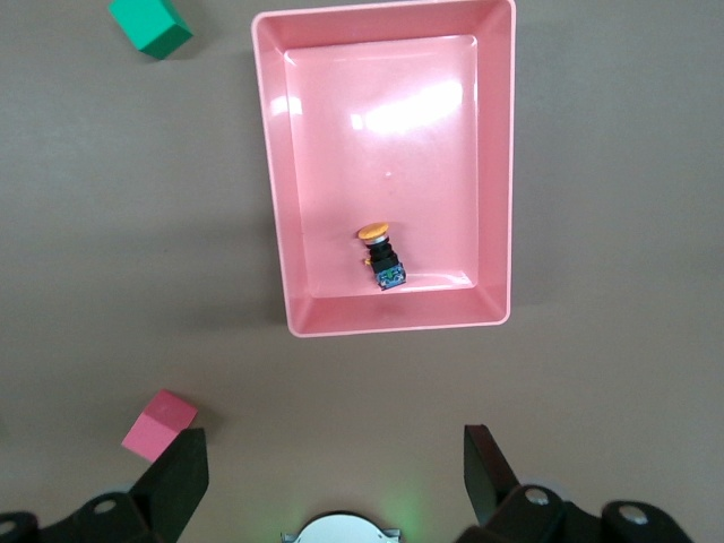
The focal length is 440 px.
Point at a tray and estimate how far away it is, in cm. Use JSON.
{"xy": [277, 191], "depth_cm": 44.6}
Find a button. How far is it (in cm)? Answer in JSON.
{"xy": [379, 255], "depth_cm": 52.9}
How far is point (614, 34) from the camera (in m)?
0.48
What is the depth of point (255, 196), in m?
0.54
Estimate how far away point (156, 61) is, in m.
0.49
